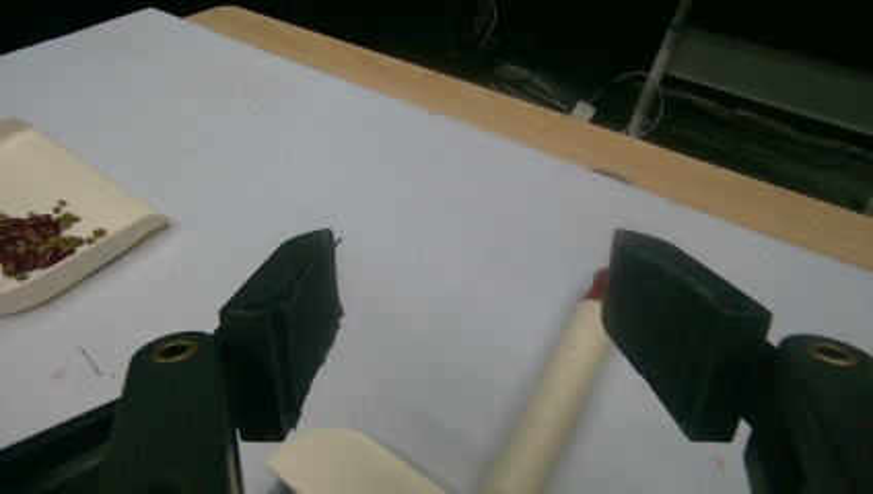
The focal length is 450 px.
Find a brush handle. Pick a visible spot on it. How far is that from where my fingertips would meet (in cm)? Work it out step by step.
Where the fingertips would meet: pixel (471, 272), depth ≈ 11.2 cm
Brush handle: pixel (544, 427), depth ≈ 18.5 cm
Ahead = object depth - fingertip depth = 18.5 - 11.2 = 7.3 cm
Right of the fingertips ≈ 3.6 cm
Down from the fingertips ≈ 6.8 cm
Distance = √(ahead² + right² + down²) = √(7.3² + 3.6² + 6.8²) = 10.6 cm
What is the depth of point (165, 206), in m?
0.29
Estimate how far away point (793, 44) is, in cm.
124.2
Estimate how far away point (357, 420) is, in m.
0.20
